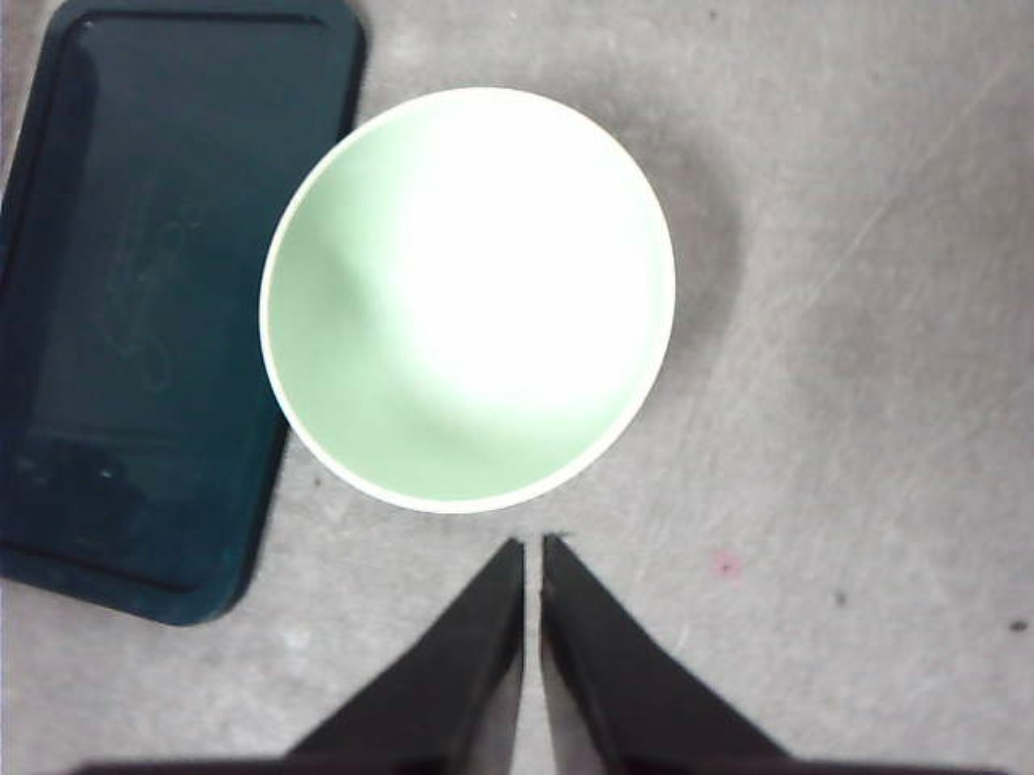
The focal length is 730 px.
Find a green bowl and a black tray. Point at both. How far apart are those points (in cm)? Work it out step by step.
Green bowl: pixel (467, 294), depth ~ 28.9 cm
Black tray: pixel (154, 291), depth ~ 31.2 cm
Difference across the image ~ 13.5 cm
Depth difference = 31.2 - 28.9 = 2.3 cm
Total distance = sqrt(difference across the image**2 + depth difference**2) = sqrt(13.5**2 + 2.3**2) = 13.7 cm
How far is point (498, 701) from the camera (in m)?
0.09
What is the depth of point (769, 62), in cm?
27.4
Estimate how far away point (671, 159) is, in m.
0.28
